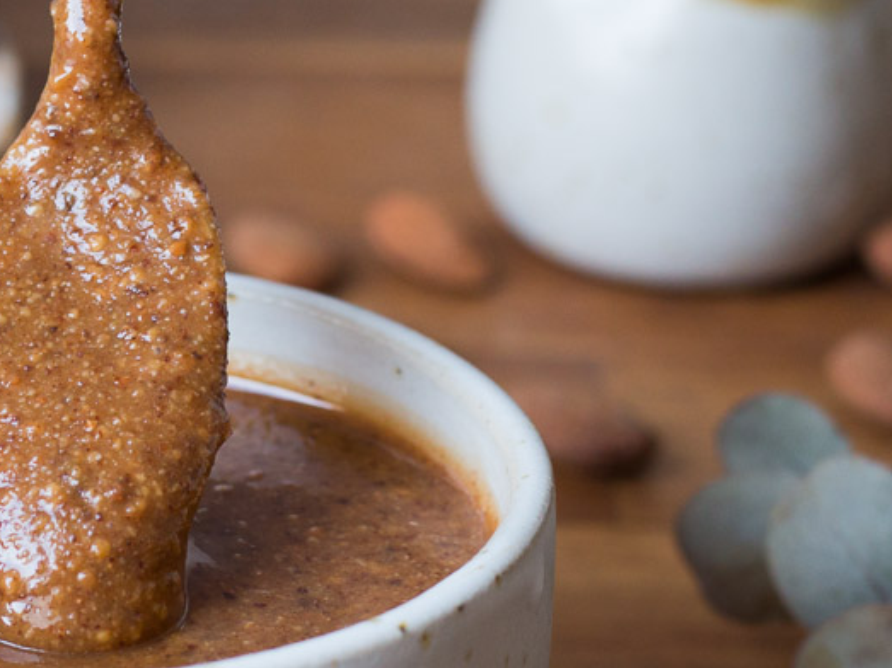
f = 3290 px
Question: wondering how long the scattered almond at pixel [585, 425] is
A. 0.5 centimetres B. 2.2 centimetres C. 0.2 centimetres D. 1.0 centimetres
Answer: B. 2.2 centimetres

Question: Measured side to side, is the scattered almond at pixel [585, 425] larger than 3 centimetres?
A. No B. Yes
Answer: A. No

